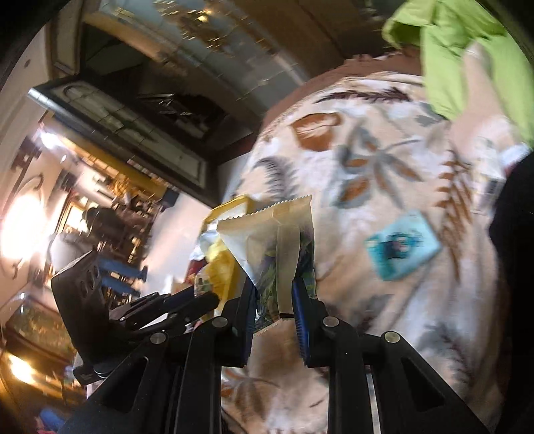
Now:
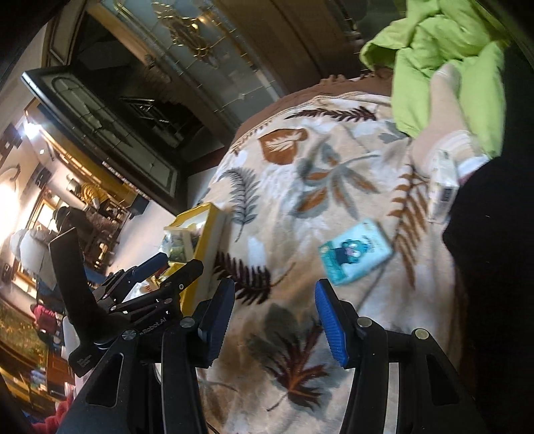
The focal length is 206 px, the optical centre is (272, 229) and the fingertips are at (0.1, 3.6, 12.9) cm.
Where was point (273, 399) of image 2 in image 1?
[317, 395]
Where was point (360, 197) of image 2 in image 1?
[404, 185]
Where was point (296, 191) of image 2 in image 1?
[337, 180]
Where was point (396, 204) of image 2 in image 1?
[441, 194]
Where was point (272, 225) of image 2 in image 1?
[315, 216]
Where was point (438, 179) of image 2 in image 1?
[484, 170]
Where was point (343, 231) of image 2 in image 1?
[390, 223]
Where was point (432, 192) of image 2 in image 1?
[477, 182]
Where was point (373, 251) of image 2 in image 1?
[421, 245]
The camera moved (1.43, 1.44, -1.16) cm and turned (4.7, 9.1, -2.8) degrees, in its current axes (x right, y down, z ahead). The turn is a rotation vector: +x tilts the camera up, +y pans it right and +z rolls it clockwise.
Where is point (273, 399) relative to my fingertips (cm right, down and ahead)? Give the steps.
In image 1: (317, 395)
Lens distortion: too large to triangulate
Depth by eye ≈ 18.6 cm
Right of the camera ≈ 0.2 cm
Down from the camera ≈ 20.5 cm
Offset = (right, down, depth) - fingertips = (0.2, 20.5, 18.6) - (0.1, 3.6, 12.9) = (0.1, 16.9, 5.7) cm
Between the fingers? no
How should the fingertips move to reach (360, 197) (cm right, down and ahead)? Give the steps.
In image 1: (404, 185)
Lens distortion: too large to triangulate
Depth by eye ≈ 26.2 cm
Right of the camera ≈ 12.1 cm
Down from the camera ≈ -4.4 cm
Offset = (right, down, depth) - fingertips = (12.1, -4.4, 26.2) - (0.1, 3.6, 12.9) = (12.0, -8.0, 13.3) cm
Between the fingers? no
